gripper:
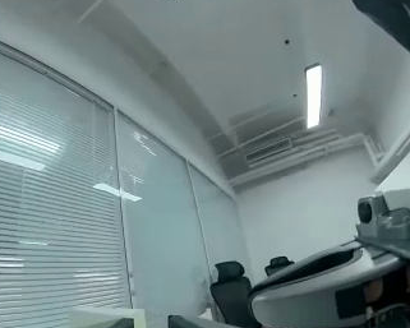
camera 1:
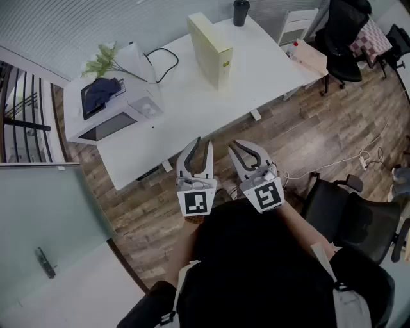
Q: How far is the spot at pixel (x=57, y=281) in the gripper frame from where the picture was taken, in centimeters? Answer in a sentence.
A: Looking through the camera, the spot at pixel (x=57, y=281) in the gripper frame is about 47.6 cm away.
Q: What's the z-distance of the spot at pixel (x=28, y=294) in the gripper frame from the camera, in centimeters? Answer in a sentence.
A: The camera sees the spot at pixel (x=28, y=294) in the gripper frame at a depth of 36.1 cm.
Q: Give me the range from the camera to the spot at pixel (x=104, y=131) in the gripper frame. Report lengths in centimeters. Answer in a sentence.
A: The distance from the camera to the spot at pixel (x=104, y=131) in the gripper frame is 109.3 cm.
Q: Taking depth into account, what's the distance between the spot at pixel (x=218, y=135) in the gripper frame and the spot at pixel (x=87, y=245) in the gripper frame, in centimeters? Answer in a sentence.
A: The straight-line distance between the spot at pixel (x=218, y=135) in the gripper frame and the spot at pixel (x=87, y=245) in the gripper frame is 272.6 cm.
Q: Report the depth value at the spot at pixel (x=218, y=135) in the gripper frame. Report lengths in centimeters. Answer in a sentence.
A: Relative to the camera, the spot at pixel (x=218, y=135) in the gripper frame sits at a depth of 318.2 cm.
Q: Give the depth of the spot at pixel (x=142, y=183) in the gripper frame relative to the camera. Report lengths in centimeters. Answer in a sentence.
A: The spot at pixel (x=142, y=183) in the gripper frame is at a depth of 121.8 cm.
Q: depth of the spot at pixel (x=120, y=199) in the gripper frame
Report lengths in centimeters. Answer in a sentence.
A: The camera sees the spot at pixel (x=120, y=199) in the gripper frame at a depth of 98.2 cm.
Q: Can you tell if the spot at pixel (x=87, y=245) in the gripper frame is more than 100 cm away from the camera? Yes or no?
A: no
